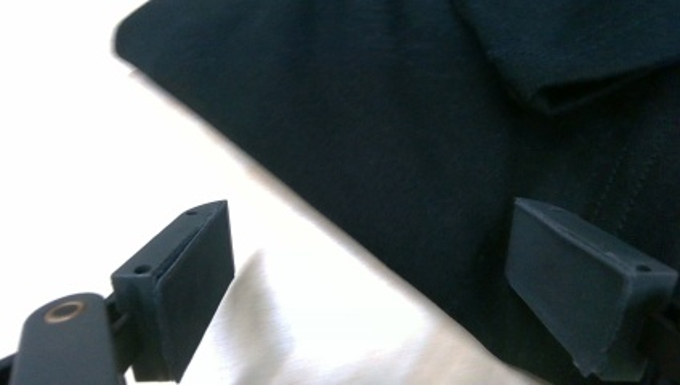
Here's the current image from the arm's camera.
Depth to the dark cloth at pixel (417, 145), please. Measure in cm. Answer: About 12.6 cm
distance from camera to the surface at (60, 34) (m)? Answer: About 0.177 m
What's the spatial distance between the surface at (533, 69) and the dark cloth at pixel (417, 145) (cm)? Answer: About 5.0 cm
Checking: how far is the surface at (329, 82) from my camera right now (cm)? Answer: About 14.5 cm
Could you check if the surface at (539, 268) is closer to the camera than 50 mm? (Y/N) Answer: N
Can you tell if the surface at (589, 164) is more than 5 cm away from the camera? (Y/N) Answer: Y
